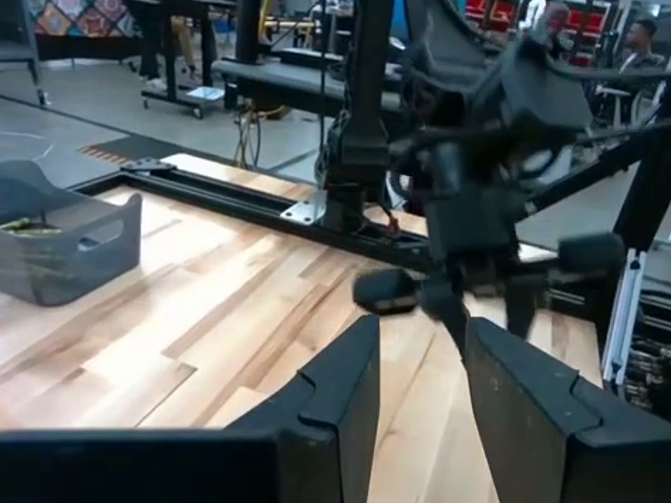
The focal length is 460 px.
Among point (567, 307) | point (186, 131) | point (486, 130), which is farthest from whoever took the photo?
point (186, 131)

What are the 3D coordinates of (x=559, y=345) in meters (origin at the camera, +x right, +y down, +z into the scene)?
(0.254, 0.107, 0.496)

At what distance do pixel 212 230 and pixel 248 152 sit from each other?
2.122 feet

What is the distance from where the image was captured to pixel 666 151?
1.414 feet

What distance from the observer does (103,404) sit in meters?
0.38

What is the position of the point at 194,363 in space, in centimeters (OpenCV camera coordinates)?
(-12.7, 10.1, 43.2)

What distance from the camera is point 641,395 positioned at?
554mm

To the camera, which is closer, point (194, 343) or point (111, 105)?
point (194, 343)

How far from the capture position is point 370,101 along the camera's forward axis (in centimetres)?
56.0

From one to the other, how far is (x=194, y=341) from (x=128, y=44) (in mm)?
6036

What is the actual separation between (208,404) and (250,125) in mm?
953

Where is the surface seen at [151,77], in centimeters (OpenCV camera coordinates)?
(-179.0, -170.8, 471.7)

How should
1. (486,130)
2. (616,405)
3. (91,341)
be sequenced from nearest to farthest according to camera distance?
1. (616,405)
2. (486,130)
3. (91,341)

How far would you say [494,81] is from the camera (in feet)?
0.96

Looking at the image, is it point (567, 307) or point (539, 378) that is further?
point (567, 307)

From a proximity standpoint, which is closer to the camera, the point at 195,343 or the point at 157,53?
the point at 195,343

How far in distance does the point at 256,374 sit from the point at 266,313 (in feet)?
0.31

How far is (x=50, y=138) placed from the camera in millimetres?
3374

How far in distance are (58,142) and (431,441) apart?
12.014 ft

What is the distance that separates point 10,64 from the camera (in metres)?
4.67

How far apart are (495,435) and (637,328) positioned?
1.828 ft

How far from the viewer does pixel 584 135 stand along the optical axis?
0.923 ft

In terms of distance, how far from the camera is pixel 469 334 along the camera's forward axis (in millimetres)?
98
